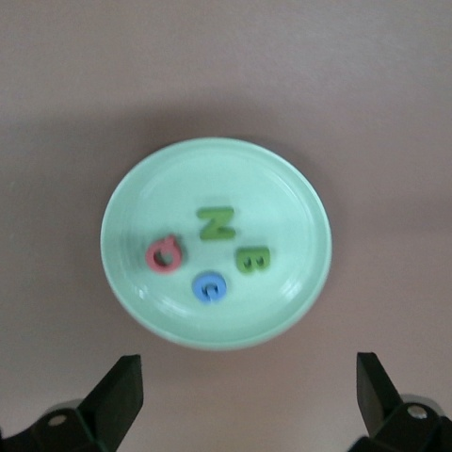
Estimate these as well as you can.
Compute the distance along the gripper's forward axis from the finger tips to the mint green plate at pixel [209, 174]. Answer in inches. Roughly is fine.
6 inches
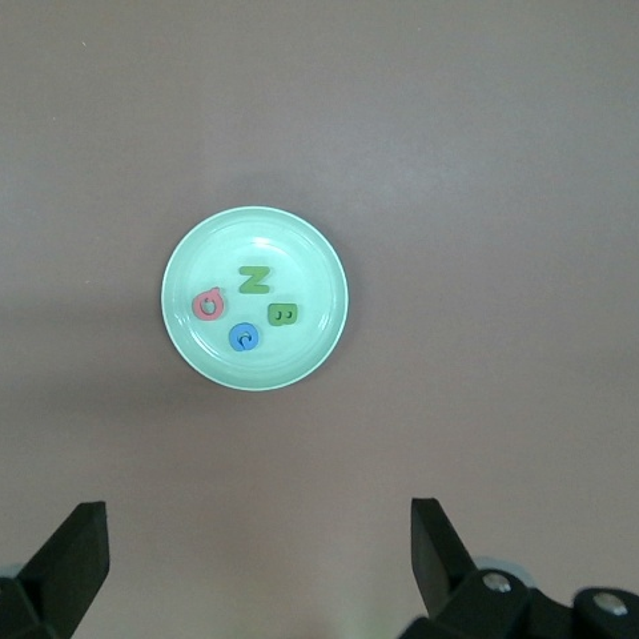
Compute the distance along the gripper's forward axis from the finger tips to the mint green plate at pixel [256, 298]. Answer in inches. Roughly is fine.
16 inches
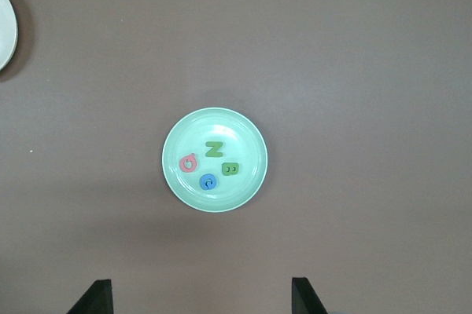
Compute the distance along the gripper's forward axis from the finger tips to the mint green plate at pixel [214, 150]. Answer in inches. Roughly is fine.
17 inches
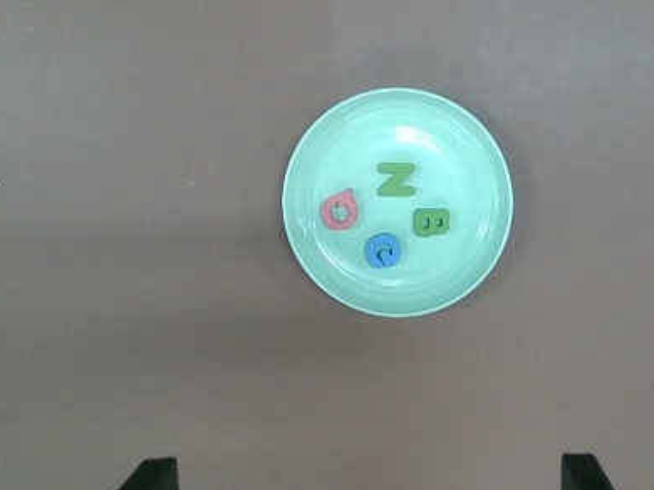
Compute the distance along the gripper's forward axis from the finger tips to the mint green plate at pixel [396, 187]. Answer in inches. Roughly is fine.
17 inches
